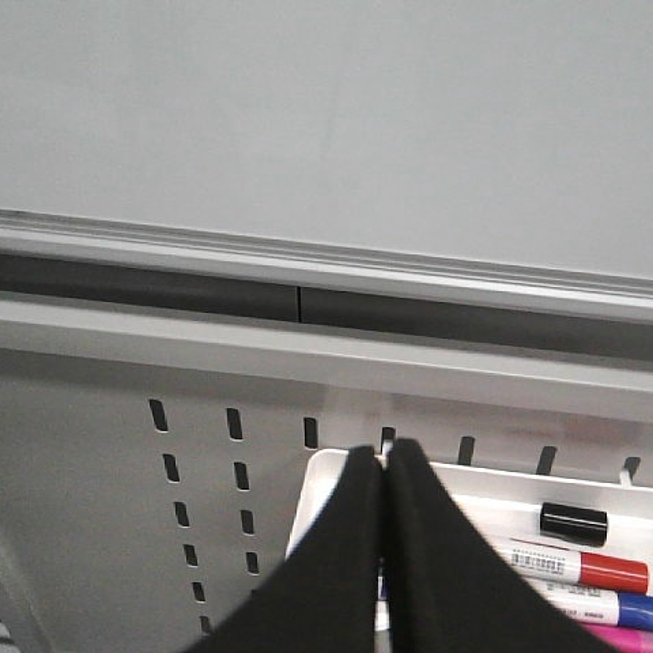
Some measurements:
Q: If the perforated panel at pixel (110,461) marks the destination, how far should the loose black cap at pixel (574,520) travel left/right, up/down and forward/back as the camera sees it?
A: Left 253 mm, up 21 mm and forward 38 mm
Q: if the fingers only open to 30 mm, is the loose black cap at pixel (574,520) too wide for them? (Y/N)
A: N
